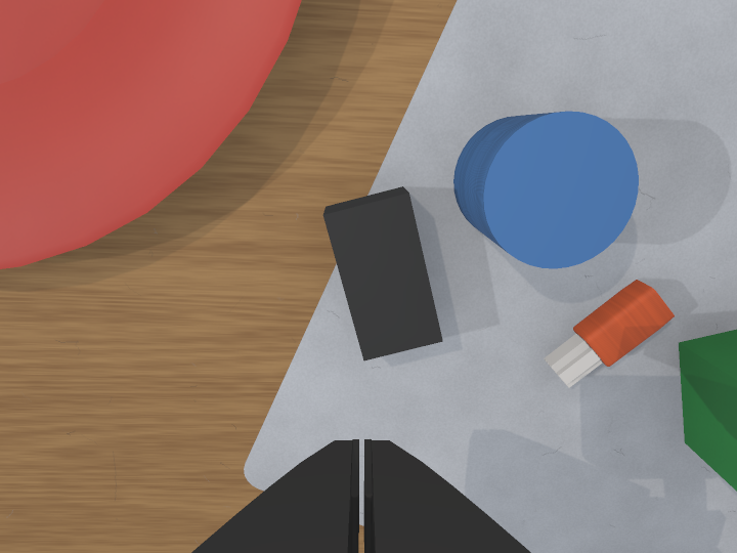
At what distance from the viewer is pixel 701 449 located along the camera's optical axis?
189 mm

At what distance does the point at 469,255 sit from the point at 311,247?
5.5 centimetres

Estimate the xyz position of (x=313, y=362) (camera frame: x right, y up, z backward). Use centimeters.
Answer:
(-2.0, -3.2, -18.5)

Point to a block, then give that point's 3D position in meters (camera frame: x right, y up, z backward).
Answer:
[383, 272], at (0.005, 0.001, -0.158)

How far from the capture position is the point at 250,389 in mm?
188

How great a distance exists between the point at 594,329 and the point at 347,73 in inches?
4.71

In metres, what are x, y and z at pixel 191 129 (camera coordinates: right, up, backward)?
(-0.051, 0.043, -0.145)

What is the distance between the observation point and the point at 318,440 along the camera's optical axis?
0.195m

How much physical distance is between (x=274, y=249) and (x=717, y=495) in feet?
0.680

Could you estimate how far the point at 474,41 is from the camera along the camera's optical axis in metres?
0.157

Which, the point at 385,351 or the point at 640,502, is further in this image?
the point at 640,502

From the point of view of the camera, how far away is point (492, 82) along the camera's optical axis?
0.160 m

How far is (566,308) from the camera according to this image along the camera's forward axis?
0.183 metres

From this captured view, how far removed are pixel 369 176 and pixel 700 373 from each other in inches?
5.36

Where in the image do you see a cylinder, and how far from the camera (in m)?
(548, 185), 0.131 m

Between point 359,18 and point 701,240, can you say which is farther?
point 701,240

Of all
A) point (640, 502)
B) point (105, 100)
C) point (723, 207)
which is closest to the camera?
point (105, 100)

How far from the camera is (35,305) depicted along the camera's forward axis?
0.577 ft

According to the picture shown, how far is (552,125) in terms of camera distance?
4.98 inches

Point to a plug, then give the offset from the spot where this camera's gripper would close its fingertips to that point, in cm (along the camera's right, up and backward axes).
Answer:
[610, 332], offset (8.5, 2.0, -7.0)
